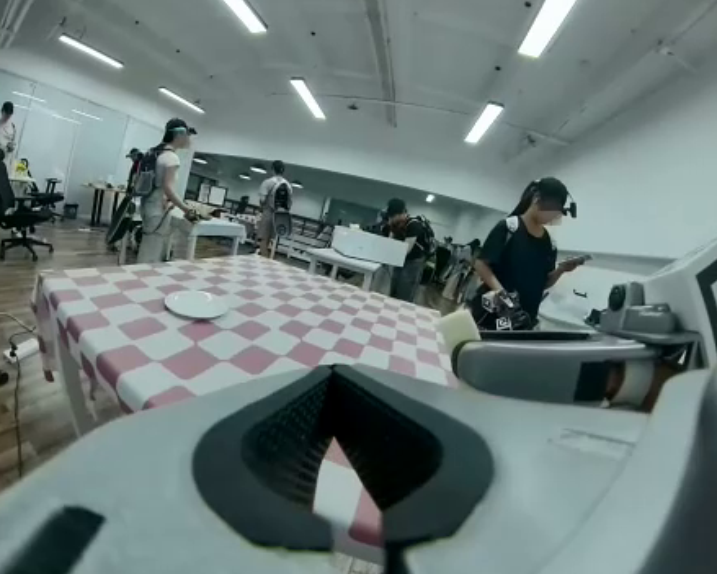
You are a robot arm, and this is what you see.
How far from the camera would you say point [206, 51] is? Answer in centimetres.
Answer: About 262.9 cm
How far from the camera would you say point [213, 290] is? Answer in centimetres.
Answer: About 64.3 cm
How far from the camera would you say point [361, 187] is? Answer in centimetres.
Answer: About 507.8 cm
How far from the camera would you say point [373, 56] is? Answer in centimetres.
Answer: About 257.9 cm
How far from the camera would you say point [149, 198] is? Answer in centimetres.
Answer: About 150.0 cm
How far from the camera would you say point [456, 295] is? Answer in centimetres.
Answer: About 535.1 cm
